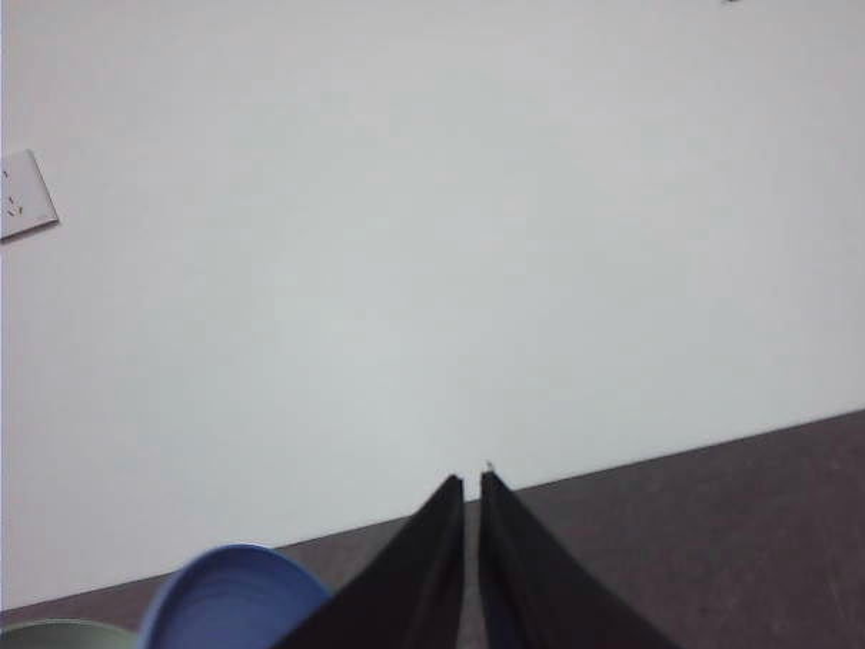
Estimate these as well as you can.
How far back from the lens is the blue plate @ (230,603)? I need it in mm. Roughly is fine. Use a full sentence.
The distance from the camera to the blue plate @ (230,603) is 374 millimeters.
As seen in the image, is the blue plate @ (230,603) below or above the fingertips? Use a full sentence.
In the image, the blue plate @ (230,603) is below the fingertips.
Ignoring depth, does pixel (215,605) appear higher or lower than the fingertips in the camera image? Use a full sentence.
Pixel (215,605) is lower in the camera image.
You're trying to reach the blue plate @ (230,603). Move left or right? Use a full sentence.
To center on the blue plate @ (230,603), the arm must translate left.
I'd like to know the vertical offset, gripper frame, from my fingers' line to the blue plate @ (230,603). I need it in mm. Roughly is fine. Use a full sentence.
The TCP, moving up or down in the tool frame to center on the blue plate @ (230,603), needs to go 205 millimeters down.
